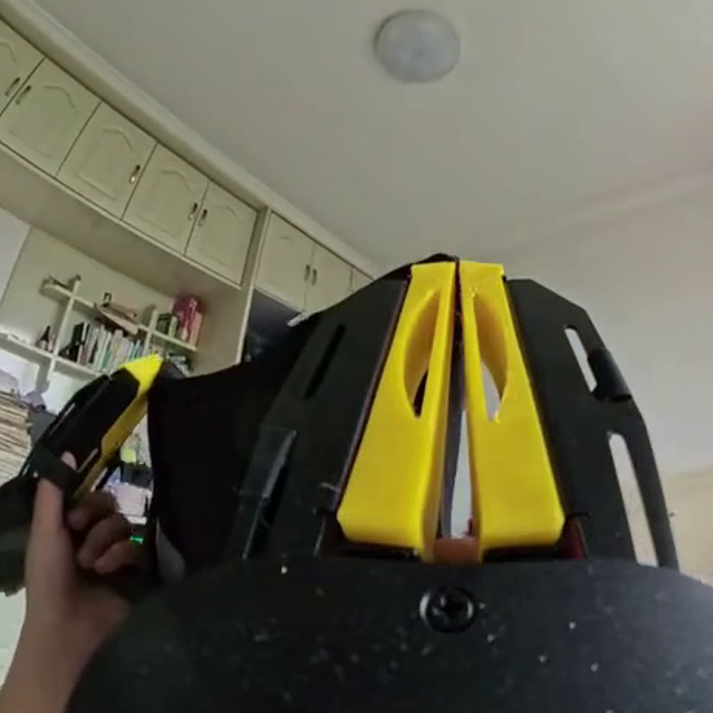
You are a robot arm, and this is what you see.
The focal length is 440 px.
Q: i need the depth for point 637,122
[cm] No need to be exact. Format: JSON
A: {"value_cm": 225}
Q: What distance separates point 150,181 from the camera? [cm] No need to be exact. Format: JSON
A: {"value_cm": 262}
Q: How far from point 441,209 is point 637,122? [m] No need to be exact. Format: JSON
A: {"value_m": 1.66}
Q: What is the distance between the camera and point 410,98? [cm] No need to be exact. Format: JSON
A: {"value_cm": 237}
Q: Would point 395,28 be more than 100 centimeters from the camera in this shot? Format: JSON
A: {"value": true}
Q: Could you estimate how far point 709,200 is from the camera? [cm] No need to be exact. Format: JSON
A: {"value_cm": 251}
